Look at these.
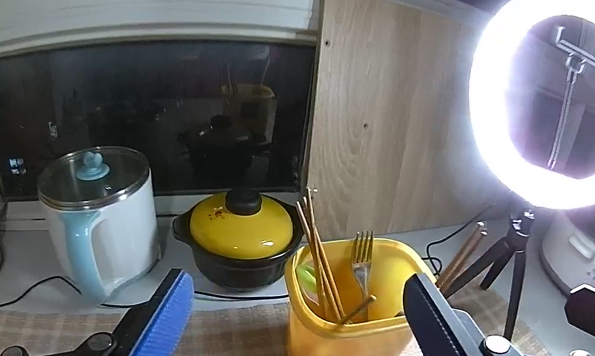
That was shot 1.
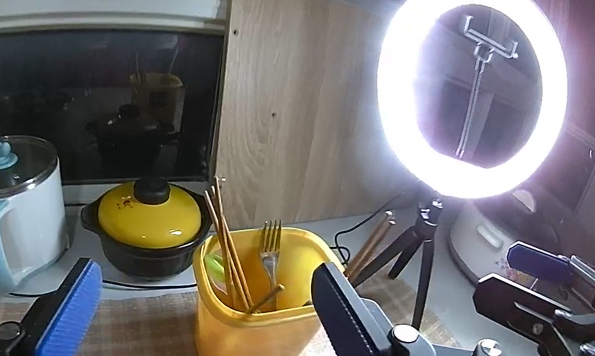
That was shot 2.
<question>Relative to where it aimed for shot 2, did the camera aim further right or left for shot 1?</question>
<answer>Left.</answer>
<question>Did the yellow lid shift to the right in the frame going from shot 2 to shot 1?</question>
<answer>Yes.</answer>
